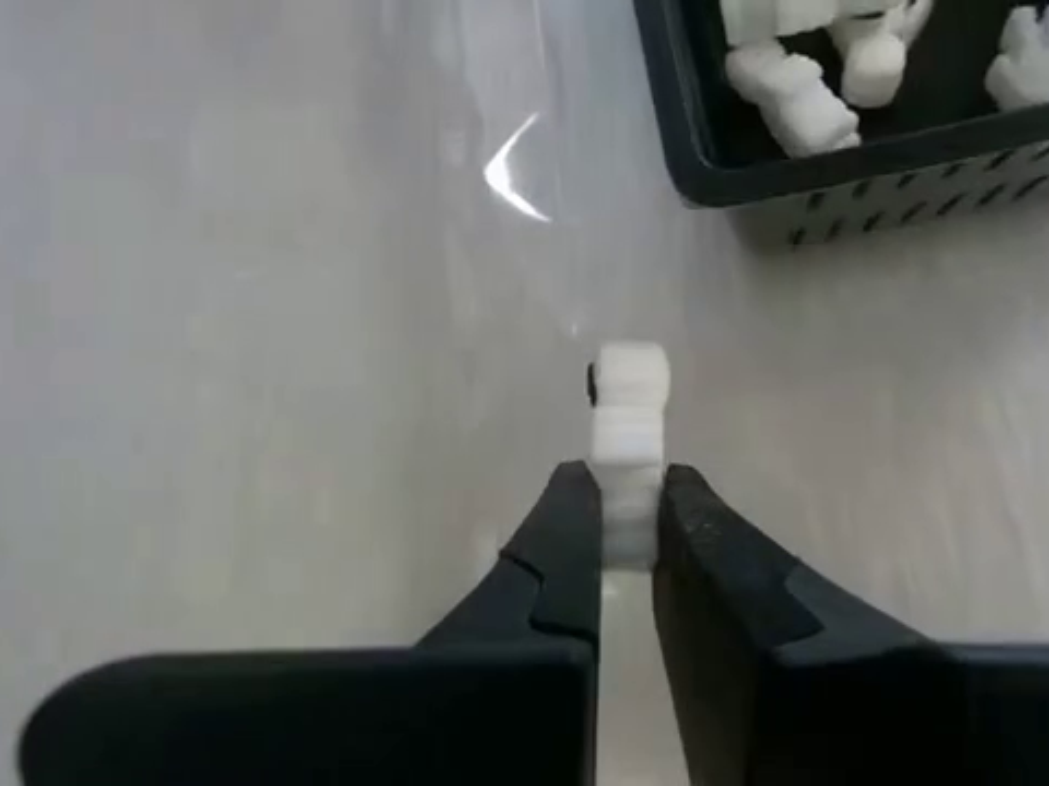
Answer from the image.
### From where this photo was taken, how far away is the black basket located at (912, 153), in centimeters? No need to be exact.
Roughly 9 centimeters.

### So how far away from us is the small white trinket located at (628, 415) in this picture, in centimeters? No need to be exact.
Roughly 10 centimeters.

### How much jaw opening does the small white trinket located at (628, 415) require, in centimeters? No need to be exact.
Roughly 1 centimeter.

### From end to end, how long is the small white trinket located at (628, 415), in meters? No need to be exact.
Roughly 0.03 meters.

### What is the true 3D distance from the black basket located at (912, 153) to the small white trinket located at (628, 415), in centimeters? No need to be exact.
Roughly 5 centimeters.

